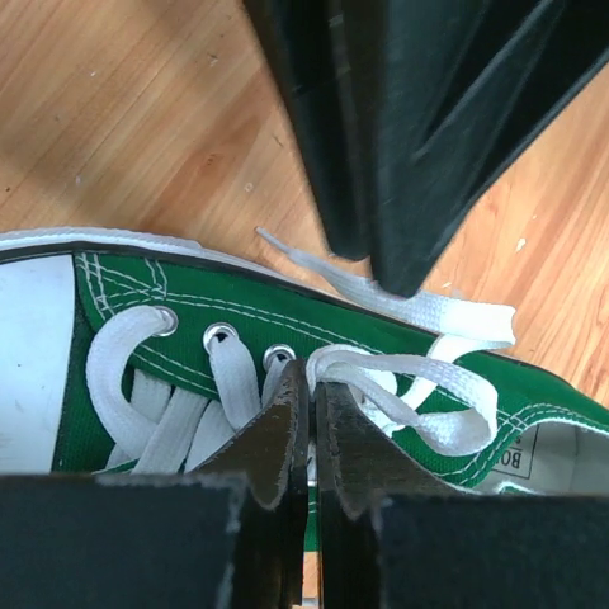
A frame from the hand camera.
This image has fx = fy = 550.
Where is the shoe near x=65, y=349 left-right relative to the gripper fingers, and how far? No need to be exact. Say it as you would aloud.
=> left six centimetres
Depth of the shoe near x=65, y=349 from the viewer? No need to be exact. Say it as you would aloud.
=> thirteen centimetres
